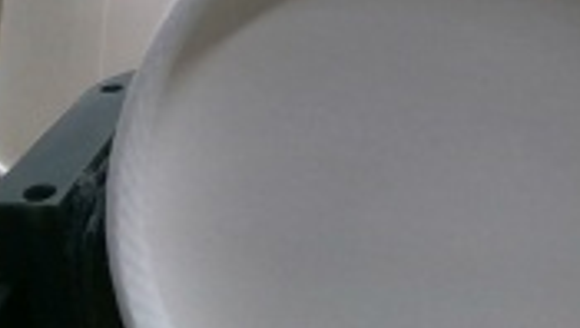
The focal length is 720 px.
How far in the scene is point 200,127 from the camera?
3.18 inches

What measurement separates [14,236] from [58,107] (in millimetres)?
114

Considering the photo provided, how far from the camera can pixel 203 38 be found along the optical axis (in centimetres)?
7.8

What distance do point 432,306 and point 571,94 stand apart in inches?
1.13

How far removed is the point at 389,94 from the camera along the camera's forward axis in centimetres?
7.9

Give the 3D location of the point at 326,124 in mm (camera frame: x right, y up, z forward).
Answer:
(4, 5, 80)

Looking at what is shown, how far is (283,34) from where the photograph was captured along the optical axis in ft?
0.259

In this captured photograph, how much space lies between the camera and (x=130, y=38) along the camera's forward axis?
176 mm

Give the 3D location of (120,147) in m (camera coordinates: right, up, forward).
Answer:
(-0.017, 0.002, 0.077)

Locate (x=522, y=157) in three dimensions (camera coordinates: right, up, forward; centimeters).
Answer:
(2.6, 0.1, 7.9)

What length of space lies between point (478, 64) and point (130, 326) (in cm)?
4.6

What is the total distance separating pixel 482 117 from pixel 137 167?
38mm

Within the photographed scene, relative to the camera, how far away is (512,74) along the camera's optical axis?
3.06 inches

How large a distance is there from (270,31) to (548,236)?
0.039 metres

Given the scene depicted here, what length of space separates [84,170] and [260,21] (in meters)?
0.025

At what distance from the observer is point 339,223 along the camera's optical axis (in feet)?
0.268

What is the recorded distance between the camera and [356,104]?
7.9 cm

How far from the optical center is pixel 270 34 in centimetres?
7.9
